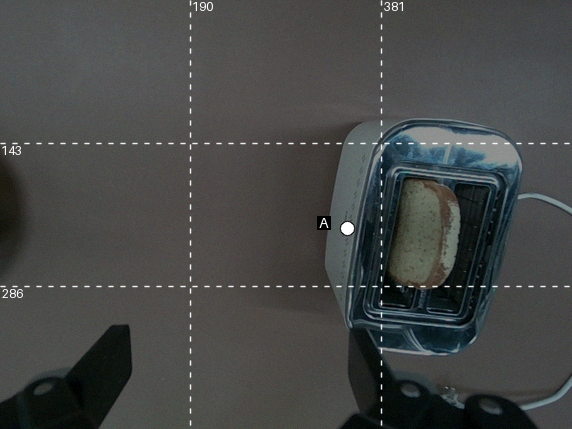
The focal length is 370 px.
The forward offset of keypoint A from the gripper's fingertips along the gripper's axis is 249 millimeters.
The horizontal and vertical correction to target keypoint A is 101 millimeters to the right and 0 millimeters up.
